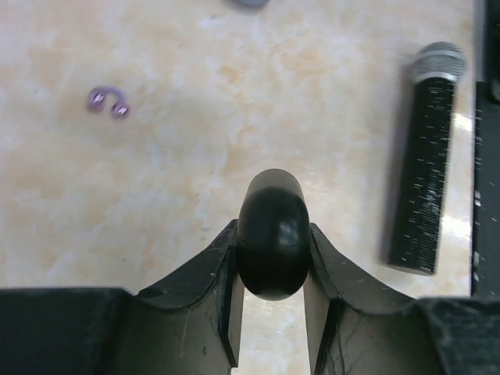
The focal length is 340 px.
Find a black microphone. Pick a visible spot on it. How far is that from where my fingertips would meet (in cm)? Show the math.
Where the fingertips would meet: pixel (272, 231), depth ≈ 14.9 cm
Black microphone: pixel (438, 69), depth ≈ 32.4 cm
Ahead = object depth - fingertip depth = 32.4 - 14.9 = 17.5 cm
Right of the fingertips ≈ 16.0 cm
Down from the fingertips ≈ -13.3 cm
Total distance = √(ahead² + right² + down²) = √(17.5² + 16.0² + (-13.3)²) = 27.2 cm
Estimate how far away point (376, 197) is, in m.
0.319
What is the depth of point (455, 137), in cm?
36.7
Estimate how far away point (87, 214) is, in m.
0.240
